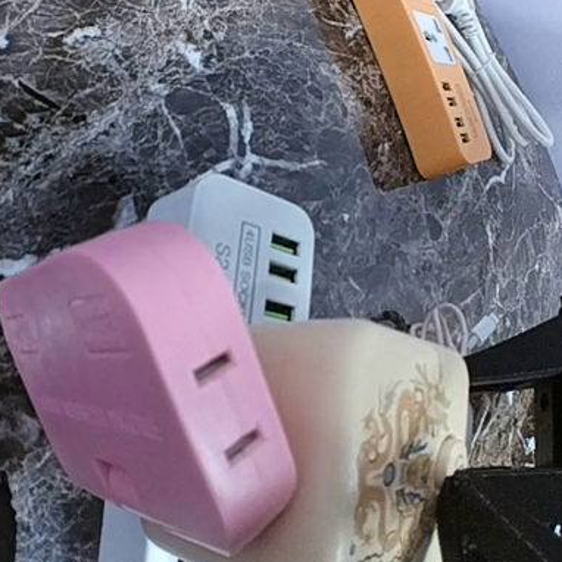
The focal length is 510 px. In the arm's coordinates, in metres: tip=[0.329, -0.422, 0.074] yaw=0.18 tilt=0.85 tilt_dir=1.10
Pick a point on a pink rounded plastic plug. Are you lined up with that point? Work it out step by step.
Pink rounded plastic plug: at (146, 383)
Spot straight below the gripper: (230, 512)
Error right in the picture ≈ -0.027 m
Error up in the picture ≈ 0.028 m
Picture right, in the arm's axes = (cos(yaw), sin(yaw)) = (cos(0.18), sin(0.18)) = (0.984, 0.179)
Picture up, in the arm's axes = (-sin(yaw), cos(yaw)) = (-0.179, 0.984)
Move = error right × picture right + error up × picture up = -0.027 × (0.984, 0.179) + 0.028 × (-0.179, 0.984) = (-0.032, 0.023) m
New position = tip + move = (0.329, -0.422) + (-0.032, 0.023) = (0.297, -0.399) m
Length of the move = √((-0.032)² + 0.023²) = 0.039 m
Lined up (within 0.02 m)? 0.039 ≥ 0.02, so no
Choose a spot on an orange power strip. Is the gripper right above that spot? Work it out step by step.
Orange power strip: at (415, 52)
Spot straight below the gripper: (230, 512)
Error right in the picture ≈ 0.161 m
Error up in the picture ≈ 0.190 m
Picture right, in the arm's axes = (cos(yaw), sin(yaw)) = (cos(0.18), sin(0.18)) = (0.984, 0.179)
Picture up, in the arm's axes = (-sin(yaw), cos(yaw)) = (-0.179, 0.984)
Move = error right × picture right + error up × picture up = 0.161 × (0.984, 0.179) + 0.190 × (-0.179, 0.984) = (0.124, 0.216) m
New position = tip + move = (0.329, -0.422) + (0.124, 0.216) = (0.453, -0.206) m
Length of the move = √(0.124² + 0.216²) = 0.249 m
Lined up (within 0.02 m)? 0.249 ≥ 0.02, so no
